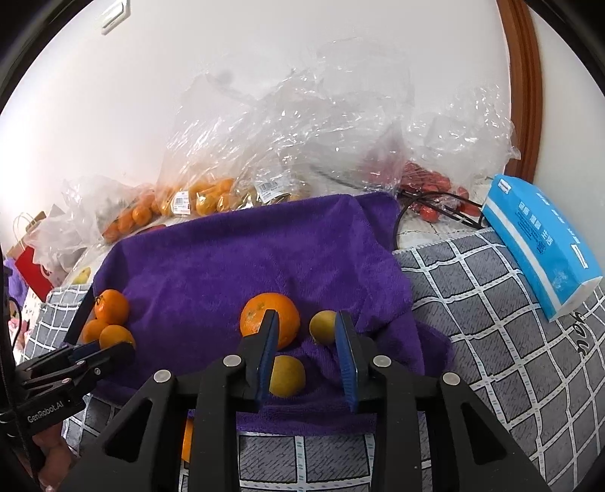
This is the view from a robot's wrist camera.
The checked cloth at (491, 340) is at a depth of 12.8 cm.
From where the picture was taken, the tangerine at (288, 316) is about 14.7 cm away.
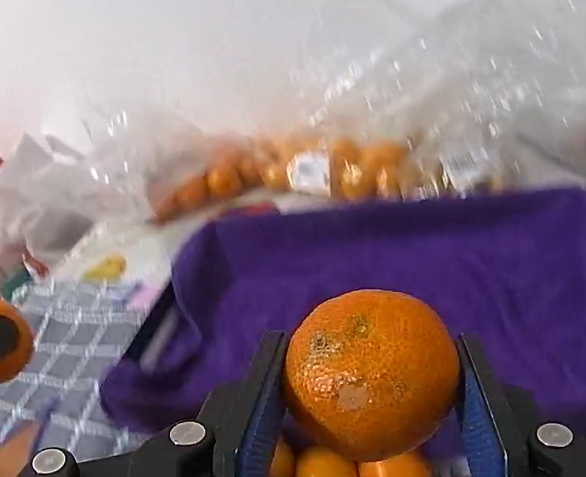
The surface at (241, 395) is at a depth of 9.1 cm.
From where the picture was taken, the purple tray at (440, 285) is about 32.5 cm away.
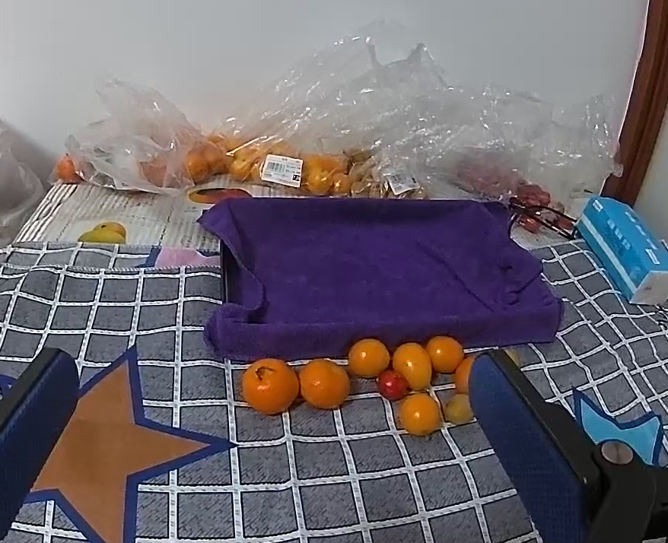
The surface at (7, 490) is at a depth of 6.6 cm.
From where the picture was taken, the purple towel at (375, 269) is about 50.5 cm away.
